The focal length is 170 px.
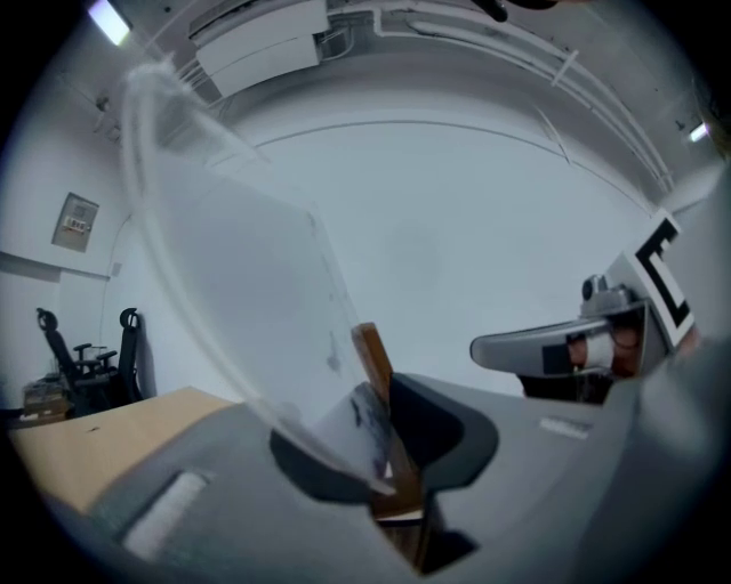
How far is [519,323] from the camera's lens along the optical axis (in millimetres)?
541

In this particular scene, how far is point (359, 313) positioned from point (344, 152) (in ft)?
2.440

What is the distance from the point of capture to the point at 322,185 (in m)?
0.662

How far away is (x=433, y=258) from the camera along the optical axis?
596 millimetres

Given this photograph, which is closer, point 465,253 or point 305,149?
point 465,253

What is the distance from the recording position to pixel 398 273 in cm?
59.7

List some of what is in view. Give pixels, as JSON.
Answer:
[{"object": "brown wood strip", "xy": [374, 356]}]

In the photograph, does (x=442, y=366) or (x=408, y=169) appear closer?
(x=442, y=366)

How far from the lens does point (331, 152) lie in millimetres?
684

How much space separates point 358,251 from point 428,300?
0.306m

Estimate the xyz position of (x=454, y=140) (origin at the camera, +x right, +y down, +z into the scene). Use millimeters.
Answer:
(425, -769, 658)

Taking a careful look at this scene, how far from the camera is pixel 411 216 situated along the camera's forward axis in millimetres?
620

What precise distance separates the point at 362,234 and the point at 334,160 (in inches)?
16.65

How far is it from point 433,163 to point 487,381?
3.055 feet

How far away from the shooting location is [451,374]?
535 mm

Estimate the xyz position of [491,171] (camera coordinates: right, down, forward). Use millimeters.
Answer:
(584, -580, 629)

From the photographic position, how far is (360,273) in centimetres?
60.6
